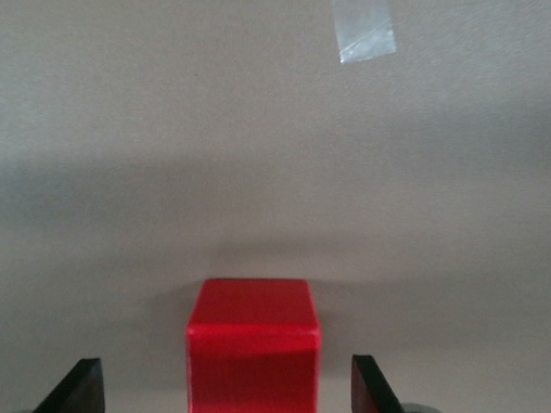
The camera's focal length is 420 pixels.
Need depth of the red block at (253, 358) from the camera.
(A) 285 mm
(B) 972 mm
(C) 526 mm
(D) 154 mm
D
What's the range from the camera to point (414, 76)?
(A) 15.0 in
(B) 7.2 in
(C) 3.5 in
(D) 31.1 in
B
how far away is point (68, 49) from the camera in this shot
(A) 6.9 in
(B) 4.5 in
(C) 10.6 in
A
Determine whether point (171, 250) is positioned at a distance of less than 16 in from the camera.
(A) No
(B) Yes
B
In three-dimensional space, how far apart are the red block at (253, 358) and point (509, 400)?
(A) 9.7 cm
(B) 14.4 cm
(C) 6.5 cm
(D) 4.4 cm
B
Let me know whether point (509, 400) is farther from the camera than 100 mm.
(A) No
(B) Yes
B
